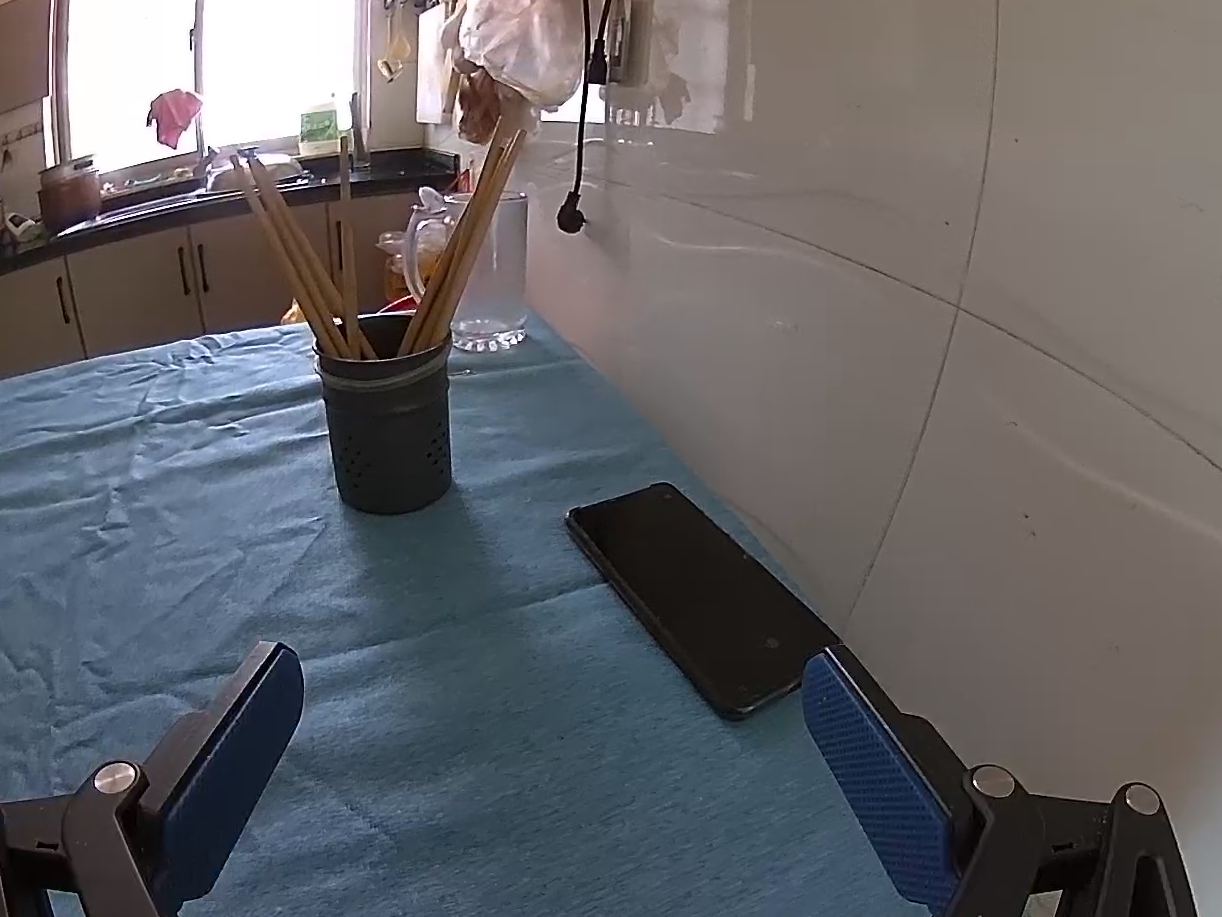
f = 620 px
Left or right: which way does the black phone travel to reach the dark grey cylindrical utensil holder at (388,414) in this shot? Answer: left
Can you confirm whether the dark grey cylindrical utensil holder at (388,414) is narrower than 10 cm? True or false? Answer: true
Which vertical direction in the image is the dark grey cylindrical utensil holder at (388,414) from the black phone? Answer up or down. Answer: up
